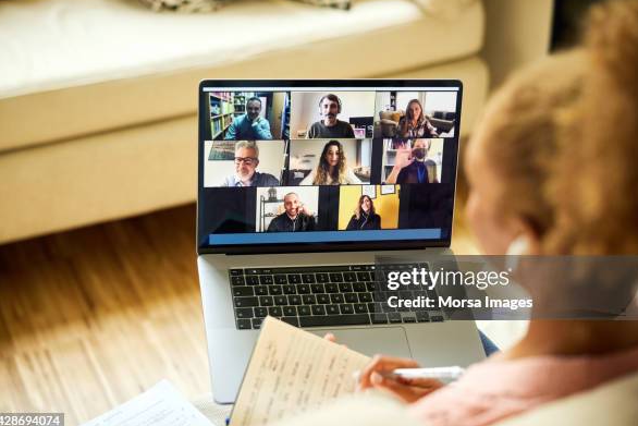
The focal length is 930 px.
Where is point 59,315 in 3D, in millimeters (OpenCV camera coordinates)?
(-547, 216, 1959)

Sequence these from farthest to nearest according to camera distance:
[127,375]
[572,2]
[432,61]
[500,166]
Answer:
[572,2], [432,61], [127,375], [500,166]

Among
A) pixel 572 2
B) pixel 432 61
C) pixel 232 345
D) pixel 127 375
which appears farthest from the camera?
pixel 572 2

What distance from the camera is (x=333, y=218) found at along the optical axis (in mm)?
1285

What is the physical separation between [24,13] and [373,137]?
3.82ft

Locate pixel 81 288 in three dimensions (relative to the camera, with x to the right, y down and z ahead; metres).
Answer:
(-0.52, 0.16, 2.03)

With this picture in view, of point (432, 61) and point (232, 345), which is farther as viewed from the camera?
point (432, 61)

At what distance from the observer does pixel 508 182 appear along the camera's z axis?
2.29ft

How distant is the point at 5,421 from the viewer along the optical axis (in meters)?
1.69

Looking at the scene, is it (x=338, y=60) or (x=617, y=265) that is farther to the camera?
(x=338, y=60)

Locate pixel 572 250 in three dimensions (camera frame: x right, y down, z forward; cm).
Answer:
(18, 3, 66)

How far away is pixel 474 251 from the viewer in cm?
217

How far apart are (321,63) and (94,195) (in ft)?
1.89

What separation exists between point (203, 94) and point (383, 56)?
3.27ft

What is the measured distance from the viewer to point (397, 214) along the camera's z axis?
129cm

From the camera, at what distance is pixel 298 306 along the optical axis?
1236 millimetres

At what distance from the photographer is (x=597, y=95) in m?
0.61

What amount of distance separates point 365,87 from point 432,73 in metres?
1.04

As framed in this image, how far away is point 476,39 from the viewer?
2.26 meters

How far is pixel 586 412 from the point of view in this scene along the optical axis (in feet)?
1.91

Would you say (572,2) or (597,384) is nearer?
(597,384)

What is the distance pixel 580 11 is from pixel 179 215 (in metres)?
1.29

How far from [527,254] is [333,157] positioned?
528 millimetres
